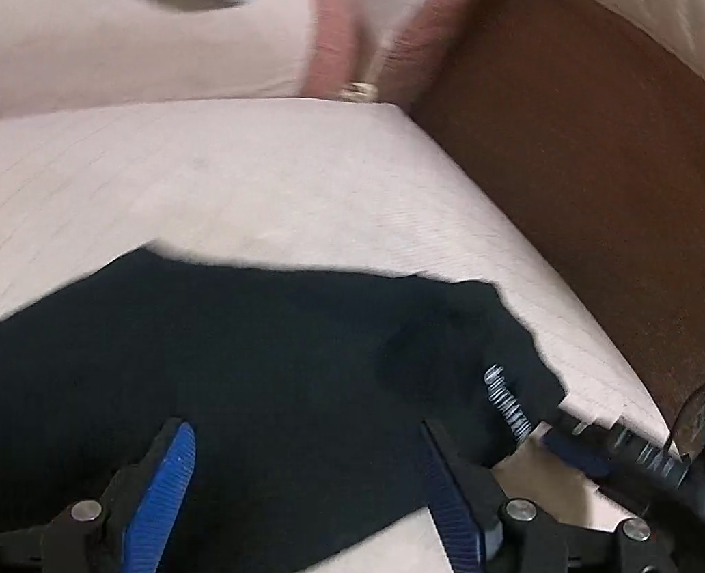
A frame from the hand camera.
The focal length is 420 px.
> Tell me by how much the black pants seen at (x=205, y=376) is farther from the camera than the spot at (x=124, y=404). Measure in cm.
From the camera, the black pants seen at (x=205, y=376) is more distant than the spot at (x=124, y=404) by 3.3 cm.
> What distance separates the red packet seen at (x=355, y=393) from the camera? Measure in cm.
I'd need a view that shows the red packet, and this one doesn't.
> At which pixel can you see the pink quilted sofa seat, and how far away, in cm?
(x=103, y=185), 31.2 cm
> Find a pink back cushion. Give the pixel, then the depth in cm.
(x=69, y=48), 34.8 cm
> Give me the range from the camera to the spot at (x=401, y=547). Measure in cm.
The depth of the spot at (x=401, y=547) is 21.3 cm.
